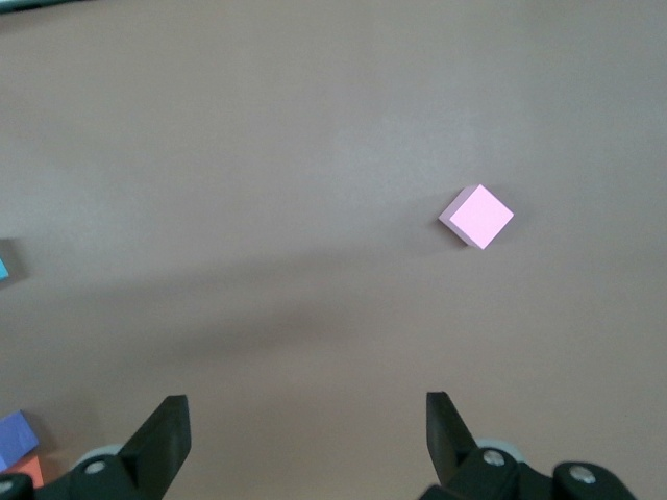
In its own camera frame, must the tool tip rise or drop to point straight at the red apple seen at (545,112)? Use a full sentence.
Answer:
There isn't a red apple in this view.
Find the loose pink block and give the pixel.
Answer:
(478,217)
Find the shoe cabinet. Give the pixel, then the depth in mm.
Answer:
I don't see the shoe cabinet anywhere in the frame.
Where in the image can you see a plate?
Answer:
I don't see a plate.
